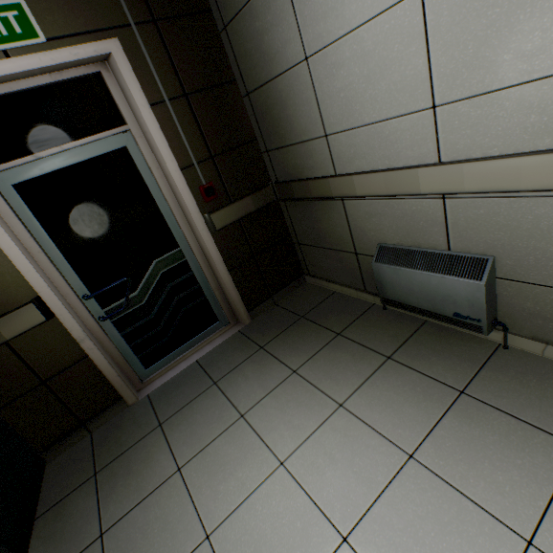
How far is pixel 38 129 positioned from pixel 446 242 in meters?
2.87

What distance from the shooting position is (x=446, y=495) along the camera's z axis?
1.36 m

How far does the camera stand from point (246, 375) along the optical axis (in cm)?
252

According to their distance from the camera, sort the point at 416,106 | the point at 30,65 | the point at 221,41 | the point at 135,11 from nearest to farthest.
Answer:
the point at 416,106
the point at 30,65
the point at 135,11
the point at 221,41

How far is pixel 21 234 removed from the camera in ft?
7.22

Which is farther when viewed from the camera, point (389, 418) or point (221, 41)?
point (221, 41)

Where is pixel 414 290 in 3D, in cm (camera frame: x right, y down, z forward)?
(97, 10, 213)

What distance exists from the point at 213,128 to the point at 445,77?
185 centimetres

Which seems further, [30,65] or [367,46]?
[30,65]

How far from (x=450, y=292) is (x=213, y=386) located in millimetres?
1916

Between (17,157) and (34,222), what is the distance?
0.45 m

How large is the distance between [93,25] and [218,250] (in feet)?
5.92

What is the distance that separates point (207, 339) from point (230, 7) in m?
2.82

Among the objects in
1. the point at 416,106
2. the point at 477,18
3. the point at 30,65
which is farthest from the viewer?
the point at 30,65

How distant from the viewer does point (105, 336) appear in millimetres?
2620

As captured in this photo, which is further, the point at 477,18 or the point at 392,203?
the point at 392,203

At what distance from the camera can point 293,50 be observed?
6.81 feet

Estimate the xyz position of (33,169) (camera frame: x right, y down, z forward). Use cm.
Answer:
(-172, -75, 219)

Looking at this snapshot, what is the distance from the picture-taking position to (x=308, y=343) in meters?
2.59

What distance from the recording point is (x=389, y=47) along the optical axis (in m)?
1.59

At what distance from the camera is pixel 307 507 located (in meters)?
1.51

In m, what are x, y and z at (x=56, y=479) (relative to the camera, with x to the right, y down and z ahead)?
(-1.61, 1.49, 2.25)

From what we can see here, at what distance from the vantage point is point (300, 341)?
2.66m
